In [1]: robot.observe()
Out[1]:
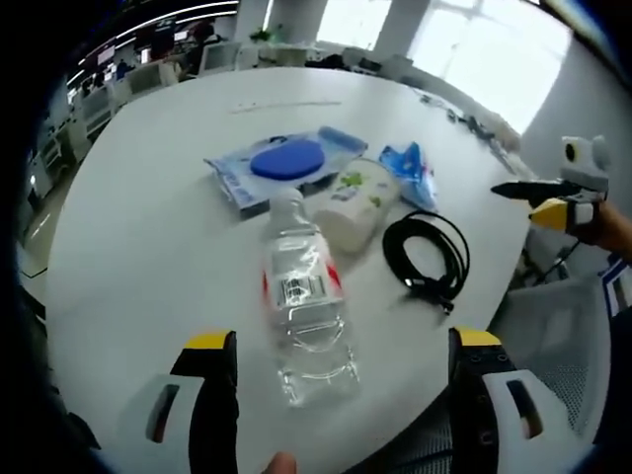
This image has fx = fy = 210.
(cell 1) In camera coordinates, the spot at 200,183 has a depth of 22.0 centimetres.
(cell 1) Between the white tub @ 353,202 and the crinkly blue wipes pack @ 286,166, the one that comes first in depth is the white tub.
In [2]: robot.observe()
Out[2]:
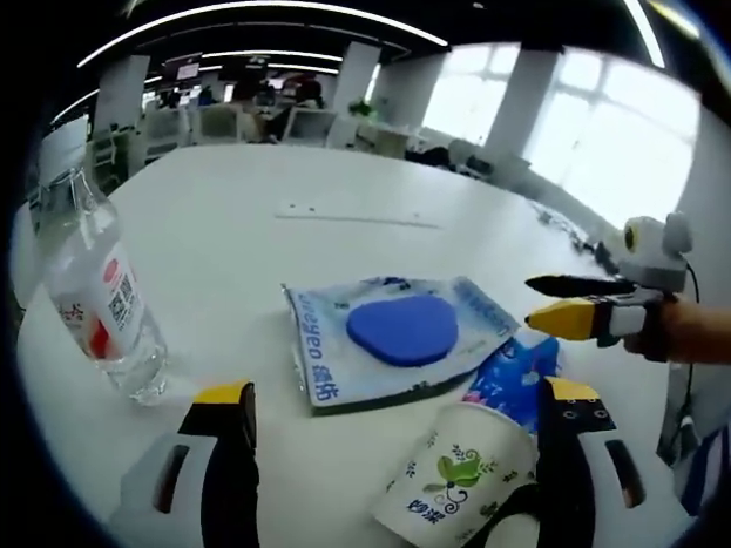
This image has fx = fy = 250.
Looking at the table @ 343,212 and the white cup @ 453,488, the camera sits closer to the white cup.
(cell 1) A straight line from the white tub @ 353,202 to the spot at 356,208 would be 0.7 centimetres long.
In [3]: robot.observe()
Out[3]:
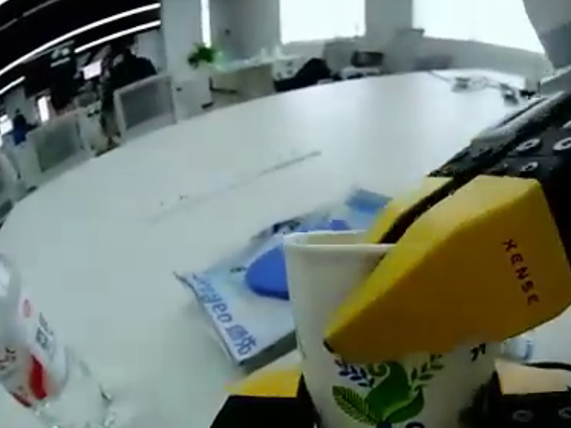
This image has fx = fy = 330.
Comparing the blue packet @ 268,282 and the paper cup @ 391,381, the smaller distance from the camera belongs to the paper cup.
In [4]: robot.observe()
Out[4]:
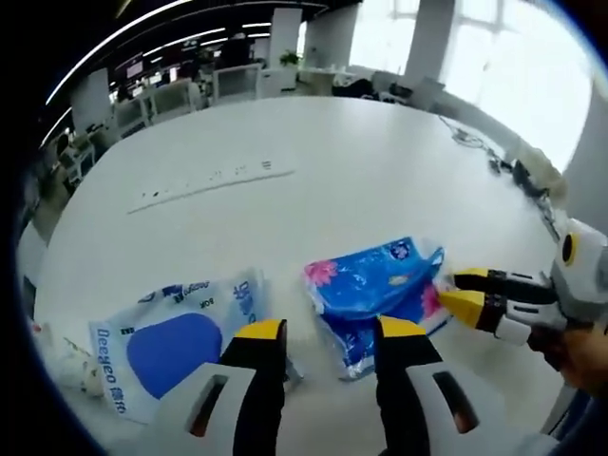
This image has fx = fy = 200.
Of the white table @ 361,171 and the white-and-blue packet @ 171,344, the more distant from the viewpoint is the white table.
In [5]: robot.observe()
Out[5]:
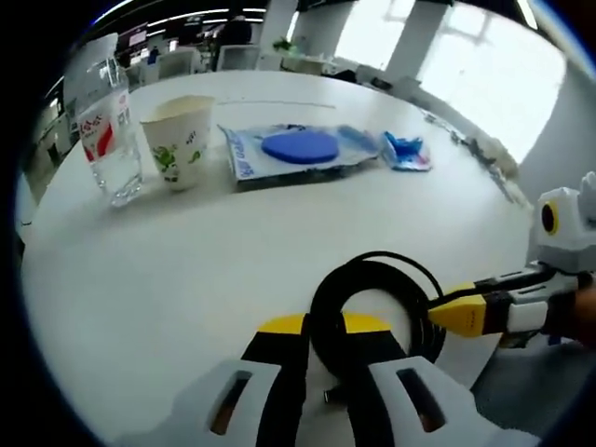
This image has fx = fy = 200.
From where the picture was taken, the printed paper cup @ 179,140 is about 11.9 centimetres away.
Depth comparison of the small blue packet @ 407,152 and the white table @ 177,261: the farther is the small blue packet.
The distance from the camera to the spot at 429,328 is 12.7 centimetres.
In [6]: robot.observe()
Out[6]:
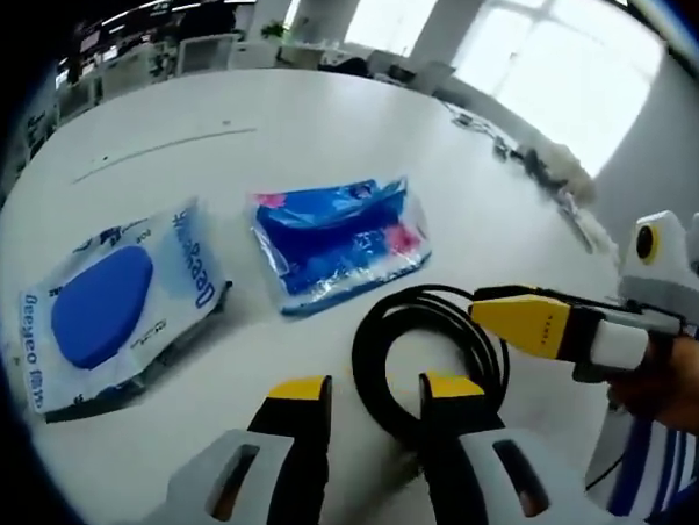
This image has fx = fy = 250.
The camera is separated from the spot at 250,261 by 16.1 centimetres.
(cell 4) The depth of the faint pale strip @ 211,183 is 26.5 centimetres.
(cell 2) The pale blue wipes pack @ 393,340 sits 19.9 centimetres from the camera.
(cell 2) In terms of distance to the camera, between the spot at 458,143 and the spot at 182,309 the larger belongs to the spot at 458,143.
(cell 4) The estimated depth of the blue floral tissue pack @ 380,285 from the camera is 17.6 centimetres.
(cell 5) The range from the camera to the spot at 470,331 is 9.5 centimetres.
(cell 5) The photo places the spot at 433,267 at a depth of 18.1 centimetres.
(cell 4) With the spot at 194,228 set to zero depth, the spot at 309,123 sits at 24.7 centimetres.
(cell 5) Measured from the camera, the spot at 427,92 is 176.2 centimetres away.
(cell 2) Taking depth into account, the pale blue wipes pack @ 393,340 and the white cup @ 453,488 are 13.1 centimetres apart.
